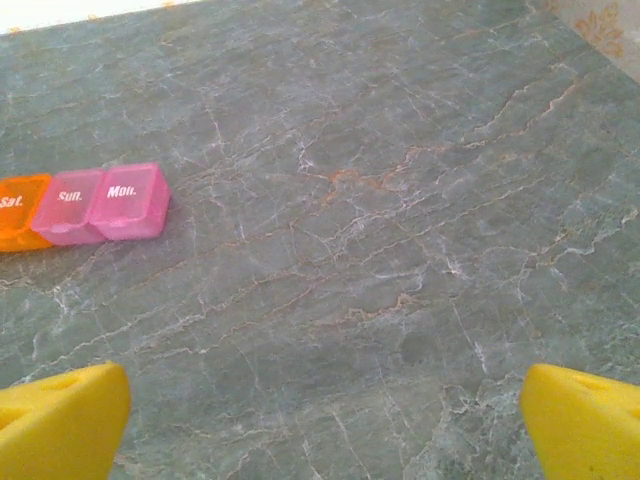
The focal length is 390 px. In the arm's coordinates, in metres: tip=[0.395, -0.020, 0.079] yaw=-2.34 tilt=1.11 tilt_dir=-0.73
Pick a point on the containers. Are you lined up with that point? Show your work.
Containers: at (100, 205)
Where the gripper would land, going straight down: (342, 436)
Error right in the image: about -0.113 m
Error up in the image: about 0.099 m
Image right, in the arm's axes = (cos(yaw), sin(yaw)) = (cos(-2.34), sin(-2.34)) = (-0.696, -0.718)
Image up, in the arm's axes = (-sin(yaw), cos(yaw)) = (0.718, -0.696)
Move = error right * image right + error up * image up = -0.113 * (-0.696, -0.718) + 0.099 * (0.718, -0.696) = (0.150, 0.012) m
New position = tip + move = (0.395, -0.020) + (0.150, 0.012) = (0.545, -0.008) m
Length of the move = sqrt(0.150^2 + 0.012^2) = 0.150 m
Lined up (within 0.02 m)? 0.150 >= 0.02, so no
